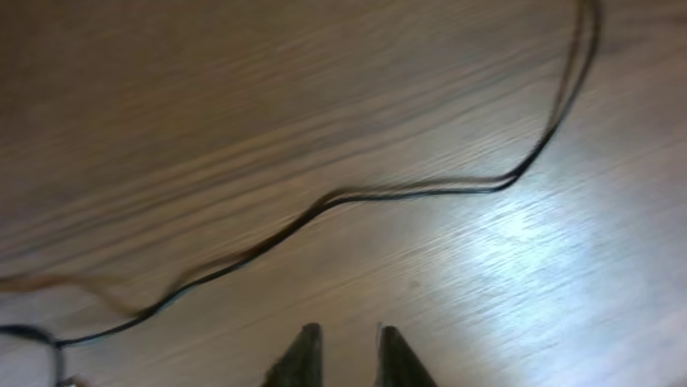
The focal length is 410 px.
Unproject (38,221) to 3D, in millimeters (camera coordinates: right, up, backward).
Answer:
(-155, -14, -211)

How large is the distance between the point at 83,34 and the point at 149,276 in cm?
12.6

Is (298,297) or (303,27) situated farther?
(298,297)

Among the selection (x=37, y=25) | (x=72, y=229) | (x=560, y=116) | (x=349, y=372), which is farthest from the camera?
(x=349, y=372)

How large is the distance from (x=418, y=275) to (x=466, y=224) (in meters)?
0.044

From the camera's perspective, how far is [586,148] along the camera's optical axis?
259 millimetres

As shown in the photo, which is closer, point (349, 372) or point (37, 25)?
point (37, 25)

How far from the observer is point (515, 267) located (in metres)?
0.275

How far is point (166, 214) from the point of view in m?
0.222

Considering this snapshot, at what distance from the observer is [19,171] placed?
20.3 centimetres

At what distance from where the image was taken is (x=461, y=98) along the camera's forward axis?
9.22 inches

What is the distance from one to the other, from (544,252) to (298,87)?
0.197 m

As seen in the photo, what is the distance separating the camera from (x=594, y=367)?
31.7 cm

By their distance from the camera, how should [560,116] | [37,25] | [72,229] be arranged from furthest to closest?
[560,116], [72,229], [37,25]

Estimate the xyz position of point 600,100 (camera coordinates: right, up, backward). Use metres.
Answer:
(0.162, 0.058, -0.251)

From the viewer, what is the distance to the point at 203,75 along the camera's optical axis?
206 millimetres

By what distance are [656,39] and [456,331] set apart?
0.226 metres

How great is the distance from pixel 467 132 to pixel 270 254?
136 mm

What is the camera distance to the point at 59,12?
0.617 feet

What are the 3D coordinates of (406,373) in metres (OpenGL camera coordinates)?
(0.011, -0.030, -0.068)

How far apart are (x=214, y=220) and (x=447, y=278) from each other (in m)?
0.151

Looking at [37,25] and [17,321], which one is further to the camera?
[17,321]

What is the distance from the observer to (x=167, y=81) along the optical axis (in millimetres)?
204
